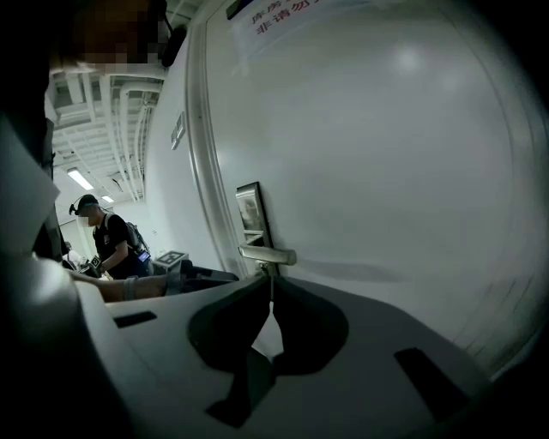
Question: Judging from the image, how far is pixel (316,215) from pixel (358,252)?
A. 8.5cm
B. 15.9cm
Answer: A

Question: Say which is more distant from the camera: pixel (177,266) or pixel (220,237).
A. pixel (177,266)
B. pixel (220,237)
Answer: B

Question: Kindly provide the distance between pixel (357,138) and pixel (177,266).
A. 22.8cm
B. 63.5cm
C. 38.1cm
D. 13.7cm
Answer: C

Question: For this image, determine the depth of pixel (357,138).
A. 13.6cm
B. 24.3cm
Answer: A

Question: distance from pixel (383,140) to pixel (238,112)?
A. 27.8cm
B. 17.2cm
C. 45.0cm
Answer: A

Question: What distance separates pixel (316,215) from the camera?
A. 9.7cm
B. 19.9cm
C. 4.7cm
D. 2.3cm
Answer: B

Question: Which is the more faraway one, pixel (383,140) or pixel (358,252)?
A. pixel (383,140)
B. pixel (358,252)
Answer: B

